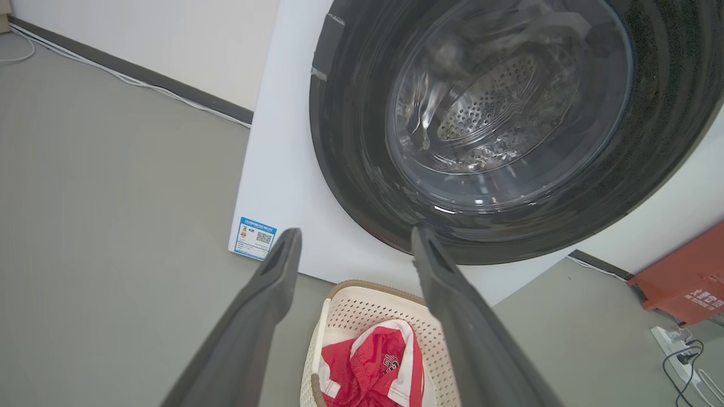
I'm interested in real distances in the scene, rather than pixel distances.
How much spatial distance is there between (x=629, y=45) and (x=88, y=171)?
37.87 inches

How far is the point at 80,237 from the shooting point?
487mm

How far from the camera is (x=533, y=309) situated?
3.073 feet

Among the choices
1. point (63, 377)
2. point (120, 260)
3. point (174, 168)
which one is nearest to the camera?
point (63, 377)

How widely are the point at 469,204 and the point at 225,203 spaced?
0.56 metres

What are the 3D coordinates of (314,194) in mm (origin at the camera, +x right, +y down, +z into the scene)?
(-84, -38, 490)

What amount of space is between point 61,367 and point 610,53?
84.5cm

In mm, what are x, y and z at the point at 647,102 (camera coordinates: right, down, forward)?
(378, -151, 346)

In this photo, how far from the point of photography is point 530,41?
13.83 inches

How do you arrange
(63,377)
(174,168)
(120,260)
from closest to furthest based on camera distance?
(63,377), (120,260), (174,168)

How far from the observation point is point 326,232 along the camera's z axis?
55.2cm

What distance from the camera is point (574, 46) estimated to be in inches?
13.48

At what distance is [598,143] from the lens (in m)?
0.41

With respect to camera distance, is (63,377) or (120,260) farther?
(120,260)

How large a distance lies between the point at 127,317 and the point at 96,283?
3.35 inches

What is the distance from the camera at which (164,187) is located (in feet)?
2.10

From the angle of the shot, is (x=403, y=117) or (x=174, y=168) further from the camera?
(x=174, y=168)

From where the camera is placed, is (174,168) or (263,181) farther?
(174,168)

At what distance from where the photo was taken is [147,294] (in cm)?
47.8

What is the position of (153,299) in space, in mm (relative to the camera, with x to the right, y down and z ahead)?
(-365, 147, 476)

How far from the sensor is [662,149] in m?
0.36

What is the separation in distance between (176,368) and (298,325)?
0.691ft

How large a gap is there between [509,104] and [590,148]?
146 mm
